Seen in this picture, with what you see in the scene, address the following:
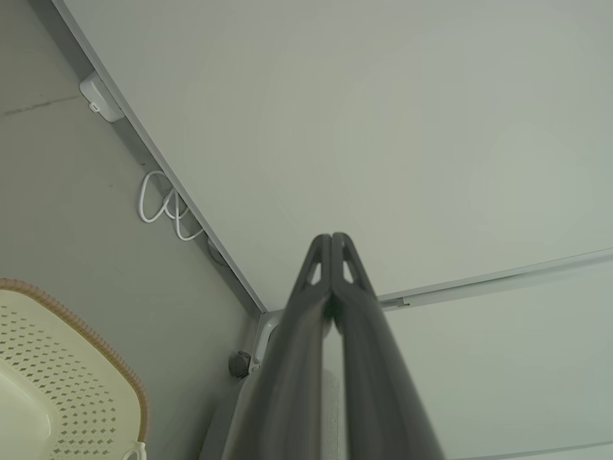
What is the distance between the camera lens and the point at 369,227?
2.510ft

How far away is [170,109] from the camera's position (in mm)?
658

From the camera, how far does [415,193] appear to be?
69.6cm

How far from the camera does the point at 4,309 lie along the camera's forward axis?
37.2 cm

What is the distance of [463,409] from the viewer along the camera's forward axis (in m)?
1.186

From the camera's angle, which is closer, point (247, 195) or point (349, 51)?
point (349, 51)

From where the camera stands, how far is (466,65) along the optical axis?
53.3cm

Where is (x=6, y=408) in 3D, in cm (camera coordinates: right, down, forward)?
(-38.7, 23.0, 42.4)

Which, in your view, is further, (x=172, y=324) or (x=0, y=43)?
(x=172, y=324)

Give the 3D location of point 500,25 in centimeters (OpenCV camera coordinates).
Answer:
(33.6, -35.7, 48.8)

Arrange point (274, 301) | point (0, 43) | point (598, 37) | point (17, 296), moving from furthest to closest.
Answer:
point (274, 301)
point (0, 43)
point (598, 37)
point (17, 296)

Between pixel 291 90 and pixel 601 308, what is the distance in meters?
1.033

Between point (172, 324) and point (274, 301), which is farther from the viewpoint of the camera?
point (274, 301)

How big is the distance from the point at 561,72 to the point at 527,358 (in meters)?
0.896

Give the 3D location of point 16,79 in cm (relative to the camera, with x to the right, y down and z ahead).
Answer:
(-48.9, -25.4, 54.5)

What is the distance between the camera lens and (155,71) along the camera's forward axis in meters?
0.617

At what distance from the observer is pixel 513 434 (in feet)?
4.111

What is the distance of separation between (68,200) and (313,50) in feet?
1.687

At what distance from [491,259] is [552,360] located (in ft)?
1.718

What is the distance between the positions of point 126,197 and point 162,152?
0.124m

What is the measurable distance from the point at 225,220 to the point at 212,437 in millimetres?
474

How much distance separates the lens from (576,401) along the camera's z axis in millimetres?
1075

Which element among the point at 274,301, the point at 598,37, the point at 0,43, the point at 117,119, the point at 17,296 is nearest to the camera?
the point at 17,296
